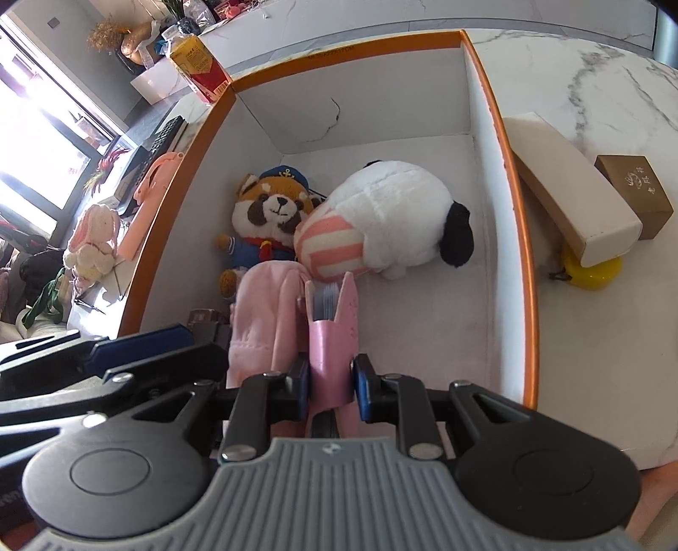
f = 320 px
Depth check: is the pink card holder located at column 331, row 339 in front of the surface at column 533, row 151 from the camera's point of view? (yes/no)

yes

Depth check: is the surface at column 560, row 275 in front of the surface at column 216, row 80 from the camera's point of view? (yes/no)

yes

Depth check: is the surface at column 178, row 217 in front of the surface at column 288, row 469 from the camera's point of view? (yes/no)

no

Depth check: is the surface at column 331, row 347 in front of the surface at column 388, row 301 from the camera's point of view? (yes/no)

yes

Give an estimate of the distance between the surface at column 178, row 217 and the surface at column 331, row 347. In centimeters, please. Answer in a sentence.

I get 15.5 centimetres.

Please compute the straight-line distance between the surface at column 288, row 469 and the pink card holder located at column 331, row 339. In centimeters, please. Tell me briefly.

Looks like 7.9 centimetres.

